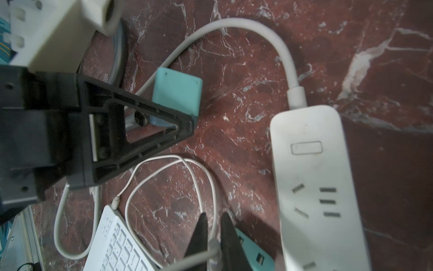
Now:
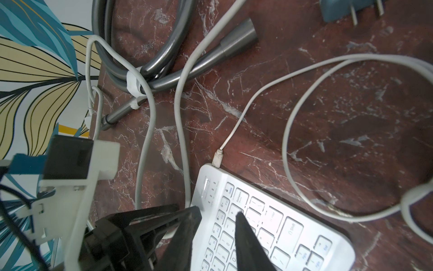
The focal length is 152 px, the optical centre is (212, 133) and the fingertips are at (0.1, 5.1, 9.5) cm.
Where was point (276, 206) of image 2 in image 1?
[137, 250]
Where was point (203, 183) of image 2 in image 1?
[104, 219]
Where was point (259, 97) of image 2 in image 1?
[144, 164]
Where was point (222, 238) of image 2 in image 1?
[107, 268]
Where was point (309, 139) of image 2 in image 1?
[162, 204]
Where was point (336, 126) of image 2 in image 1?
[174, 201]
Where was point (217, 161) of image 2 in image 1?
[114, 205]
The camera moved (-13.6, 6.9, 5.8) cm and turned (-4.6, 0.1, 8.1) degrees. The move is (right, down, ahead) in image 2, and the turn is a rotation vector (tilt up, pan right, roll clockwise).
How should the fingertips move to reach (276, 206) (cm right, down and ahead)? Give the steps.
Same point in image 1: (137, 250)
Lens distortion: small
Without the rotation = (137, 250) rotated by (4.6, -0.1, -8.1) degrees = (156, 240)
Disparity in x = 156 - 276 = -120 px
Pixels from centre = 156 - 212 = -56 px
Depth = (focal length * move right - pixels from centre * move ahead) / disparity = (152 * (-13.6) - (-56) * 5.8) / (-120) = (-2067.2 - (-324.8)) / (-120) = -1742.4 / (-120) = 14.5 cm
Right of the camera ≈ 6.1 cm
Down from the camera ≈ 6.5 cm
Offset = (right, down, depth) - fingertips = (6.1, 6.5, 14.5) - (0.1, 5.1, 9.5) = (6.0, 1.4, 5.0) cm
Between the fingers? no
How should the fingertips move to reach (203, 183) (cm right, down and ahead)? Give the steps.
Same point in image 1: (104, 219)
Lens distortion: small
Without the rotation = (104, 219) rotated by (4.6, -0.1, -8.1) degrees = (120, 217)
Disparity in x = 120 - 203 = -83 px
Pixels from centre = 120 - 212 = -92 px
Depth = (focal length * move right - pixels from centre * move ahead) / disparity = (152 * (-13.6) - (-92) * 5.8) / (-83) = (-2067.2 - (-533.6)) / (-83) = -1533.6 / (-83) = 18.5 cm
Right of the camera ≈ -1.1 cm
Down from the camera ≈ 5.7 cm
Offset = (right, down, depth) - fingertips = (-1.1, 5.7, 18.5) - (0.1, 5.1, 9.5) = (-1.2, 0.6, 9.0) cm
Between the fingers? no
